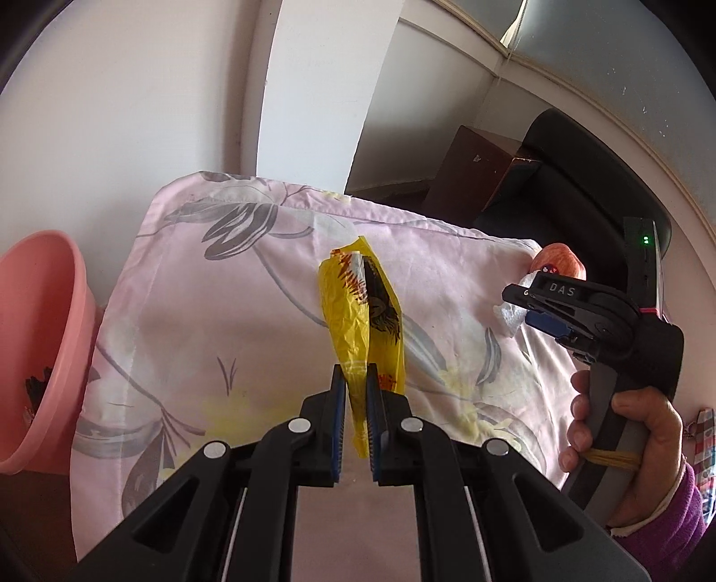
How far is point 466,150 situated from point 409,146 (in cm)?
57.1

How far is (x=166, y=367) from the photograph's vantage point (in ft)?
0.476

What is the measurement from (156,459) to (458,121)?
1604mm

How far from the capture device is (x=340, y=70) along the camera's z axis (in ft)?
1.343

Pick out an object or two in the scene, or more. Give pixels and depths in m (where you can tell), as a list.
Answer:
- yellow wrapper [360,314]: 0.115 m
- pink bin [45,314]
- bench [188,314]: 0.173 m

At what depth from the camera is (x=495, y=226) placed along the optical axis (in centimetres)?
70.5

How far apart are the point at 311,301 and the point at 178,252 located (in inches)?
4.97

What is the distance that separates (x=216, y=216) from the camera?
0.759ft

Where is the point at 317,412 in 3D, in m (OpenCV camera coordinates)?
(-0.014, 0.038, 0.091)

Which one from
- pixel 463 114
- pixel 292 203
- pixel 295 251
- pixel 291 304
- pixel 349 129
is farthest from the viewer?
pixel 463 114

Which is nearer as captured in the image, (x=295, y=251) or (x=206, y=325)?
(x=206, y=325)

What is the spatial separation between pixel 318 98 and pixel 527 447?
0.642 m

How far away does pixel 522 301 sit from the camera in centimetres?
21.1

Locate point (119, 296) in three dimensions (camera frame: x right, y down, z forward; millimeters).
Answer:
(-183, -6, 155)

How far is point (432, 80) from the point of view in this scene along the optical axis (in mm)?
824

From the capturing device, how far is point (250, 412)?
0.150 m

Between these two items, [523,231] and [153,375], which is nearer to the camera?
[153,375]

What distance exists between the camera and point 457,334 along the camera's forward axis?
22.9 cm
